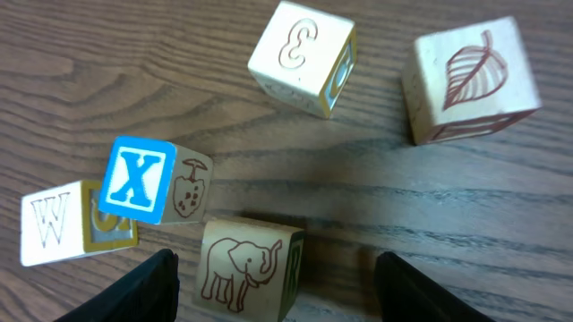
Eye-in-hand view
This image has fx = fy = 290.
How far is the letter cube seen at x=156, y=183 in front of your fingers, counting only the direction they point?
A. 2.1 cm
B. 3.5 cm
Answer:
A
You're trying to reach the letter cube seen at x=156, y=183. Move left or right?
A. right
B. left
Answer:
B
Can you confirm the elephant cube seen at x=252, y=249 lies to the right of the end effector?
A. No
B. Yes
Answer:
A
